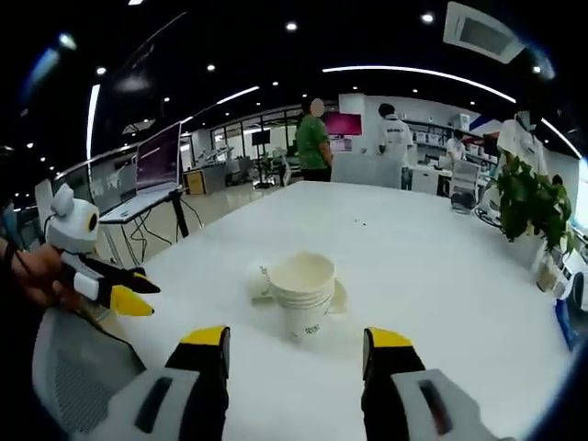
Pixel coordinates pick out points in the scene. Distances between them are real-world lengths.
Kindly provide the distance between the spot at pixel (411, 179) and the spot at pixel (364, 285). About 2.52m, straight-line.
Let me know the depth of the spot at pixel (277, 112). Somewhere near 4.10m.
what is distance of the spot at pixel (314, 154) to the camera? I'd say 1.63m.
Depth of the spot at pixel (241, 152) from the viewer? 4.60m or so.
